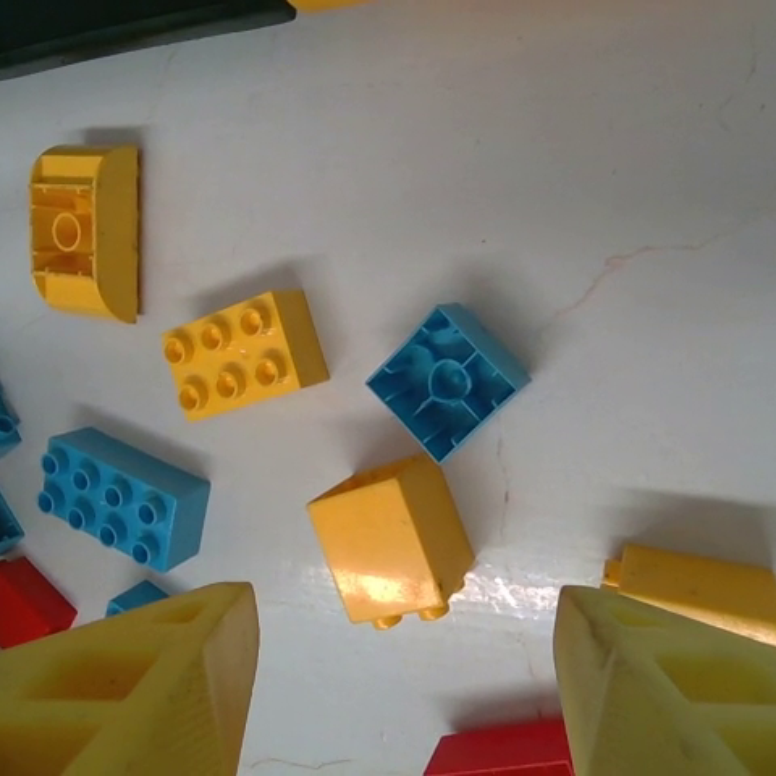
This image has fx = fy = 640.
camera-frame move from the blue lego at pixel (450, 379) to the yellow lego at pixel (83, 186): 0.121 m to the left, 0.065 m up and 0.029 m forward
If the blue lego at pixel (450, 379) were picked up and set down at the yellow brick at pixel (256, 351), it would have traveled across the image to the left.
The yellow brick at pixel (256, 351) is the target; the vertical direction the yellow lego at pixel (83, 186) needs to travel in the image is down.
